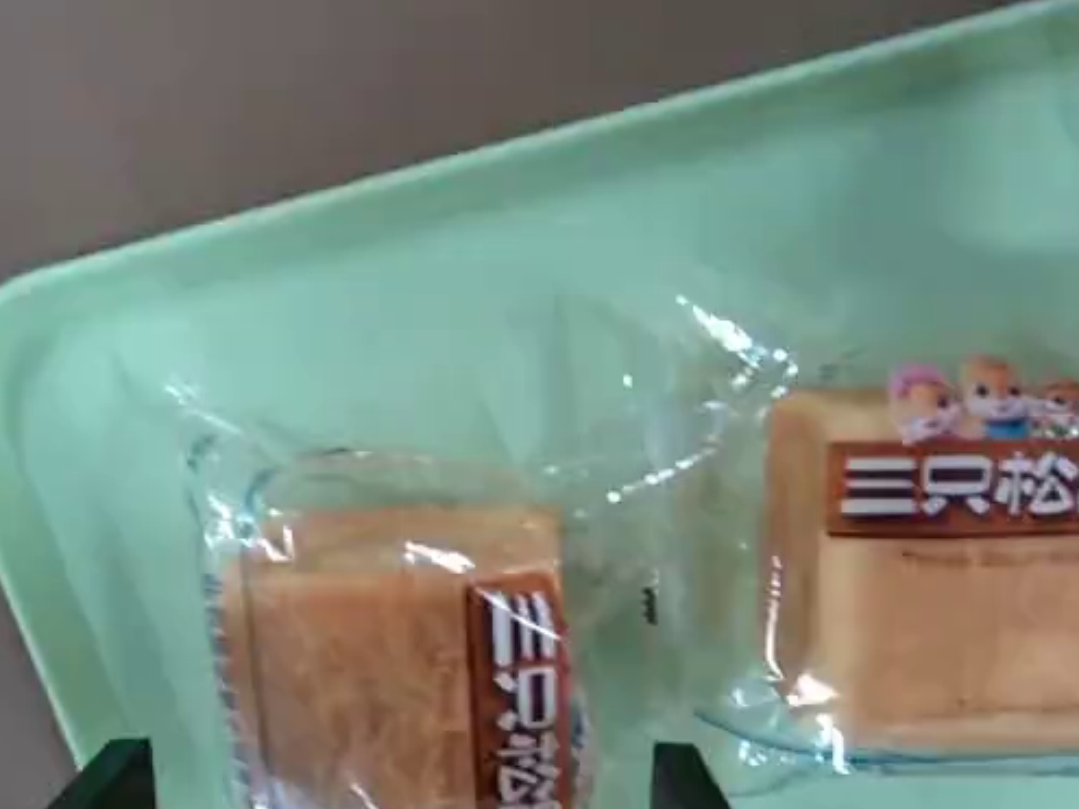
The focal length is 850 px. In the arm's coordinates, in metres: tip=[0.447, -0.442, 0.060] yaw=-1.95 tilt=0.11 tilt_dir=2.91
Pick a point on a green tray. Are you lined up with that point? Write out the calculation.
Green tray: pixel (892, 168)
Spot straight below the gripper: (409, 742)
Offset right in the image ≈ 0.106 m
Offset up in the image ≈ 0.109 m
Image right, in the arm's axes = (cos(yaw), sin(yaw)) = (cos(-1.95), sin(-1.95)) = (-0.370, -0.929)
Image up, in the arm's axes = (-sin(yaw), cos(yaw)) = (0.929, -0.370)
Move = offset right · image right + offset up · image up = 0.106 · (-0.370, -0.929) + 0.109 · (0.929, -0.370) = (0.062, -0.139) m
Target = tip + move = (0.447, -0.442) + (0.062, -0.139) = (0.509, -0.581) m
Length of the move = √(0.062² + (-0.139)²) = 0.152 m
Lined up (within 0.02 m)? 0.152 ≥ 0.02, so no
